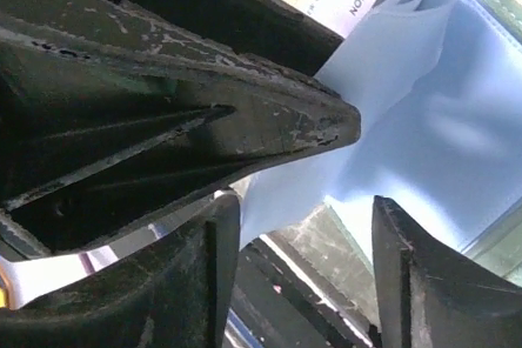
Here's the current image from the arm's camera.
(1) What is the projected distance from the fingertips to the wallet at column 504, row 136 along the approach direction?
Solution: 0.6 in more.
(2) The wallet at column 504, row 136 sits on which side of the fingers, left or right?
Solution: Looks like right.
